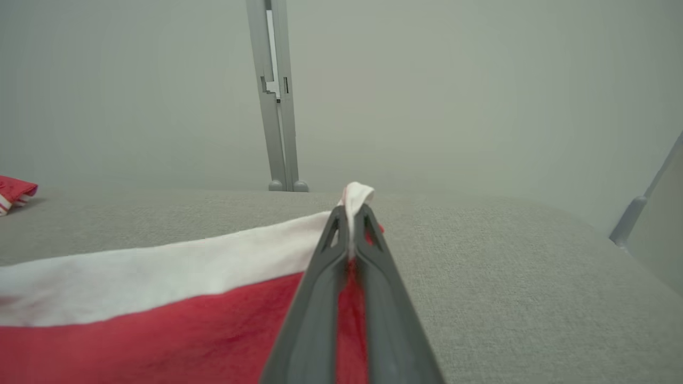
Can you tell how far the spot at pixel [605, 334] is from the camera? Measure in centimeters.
Approx. 20.5 centimeters
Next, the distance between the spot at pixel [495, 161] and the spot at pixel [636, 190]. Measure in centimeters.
Approx. 41.6 centimeters
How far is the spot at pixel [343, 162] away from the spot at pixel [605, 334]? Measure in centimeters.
Approx. 55.8 centimeters
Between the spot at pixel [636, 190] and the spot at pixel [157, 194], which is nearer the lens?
The spot at pixel [157, 194]
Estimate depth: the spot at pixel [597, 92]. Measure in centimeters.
Approx. 56.9 centimeters
